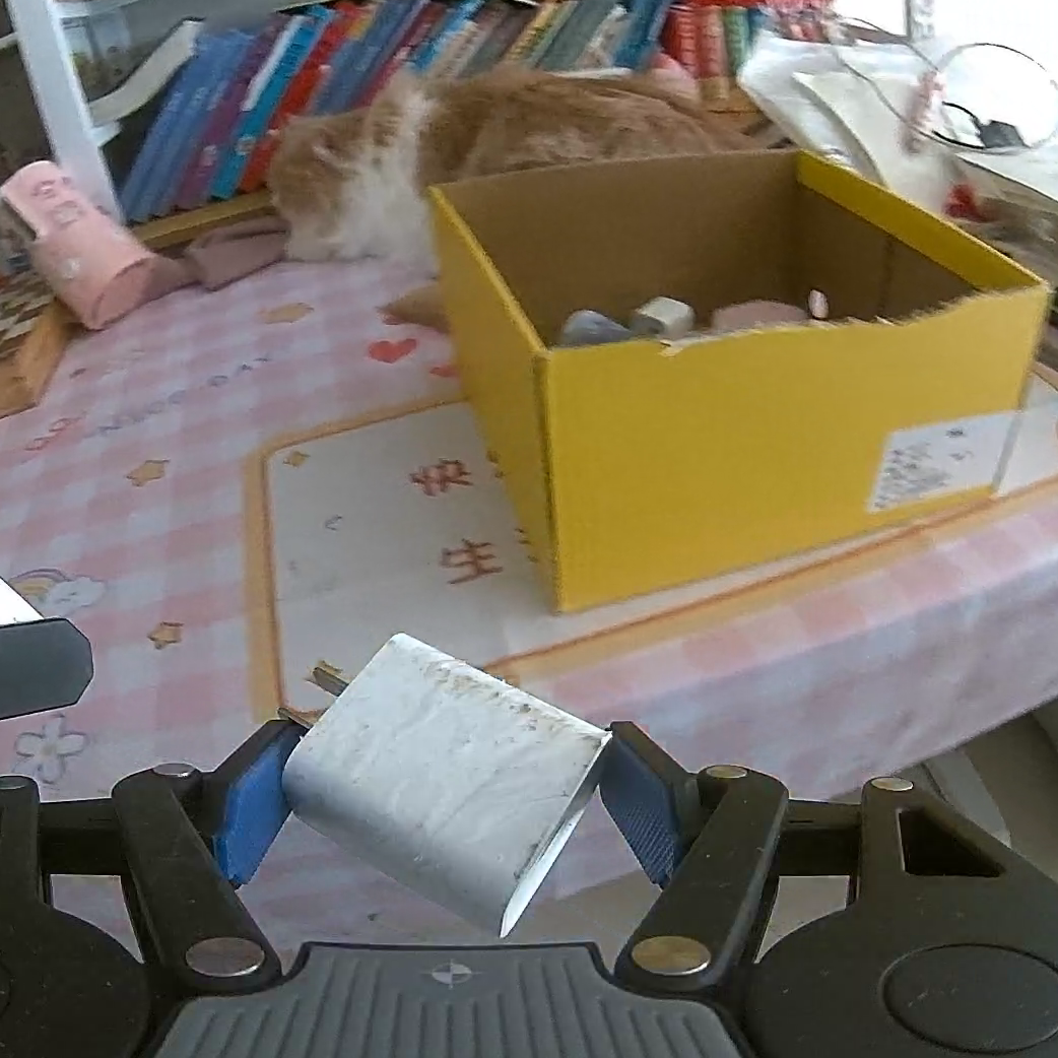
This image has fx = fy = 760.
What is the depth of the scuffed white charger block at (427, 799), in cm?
12.6
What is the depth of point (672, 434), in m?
0.250
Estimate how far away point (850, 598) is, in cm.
28.6
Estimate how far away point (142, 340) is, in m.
0.585
